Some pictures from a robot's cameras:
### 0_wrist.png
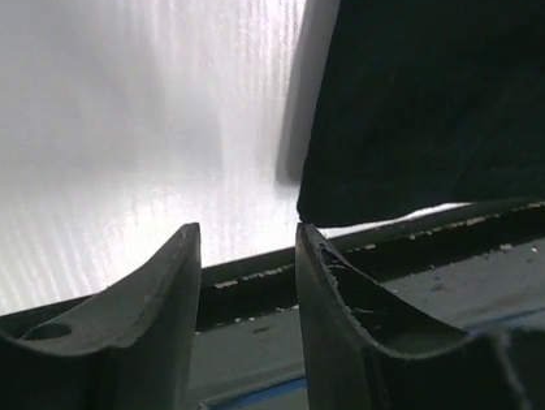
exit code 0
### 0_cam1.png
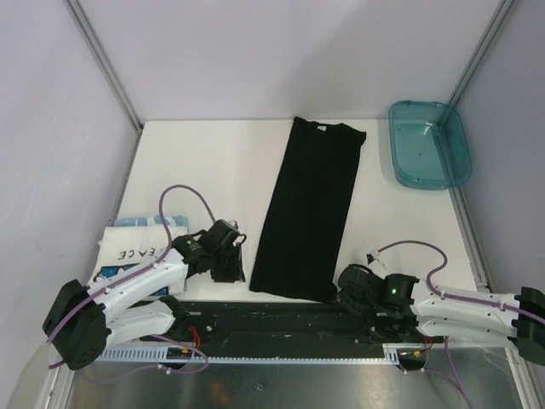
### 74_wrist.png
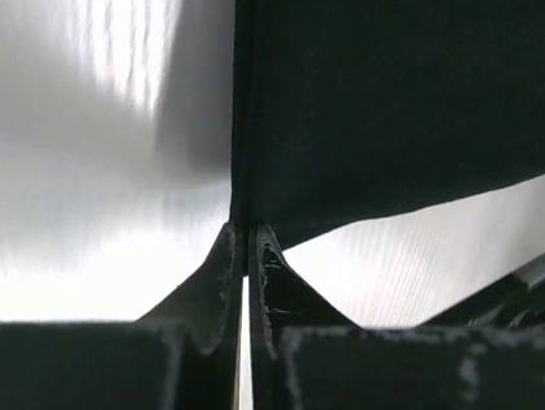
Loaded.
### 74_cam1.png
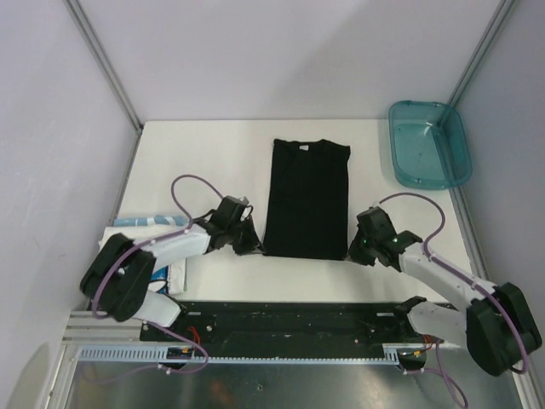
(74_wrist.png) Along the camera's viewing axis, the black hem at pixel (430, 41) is 7.1 inches out.
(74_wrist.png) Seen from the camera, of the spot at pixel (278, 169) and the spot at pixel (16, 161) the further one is the spot at pixel (278, 169).
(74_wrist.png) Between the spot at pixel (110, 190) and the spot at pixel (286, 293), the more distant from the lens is the spot at pixel (110, 190).
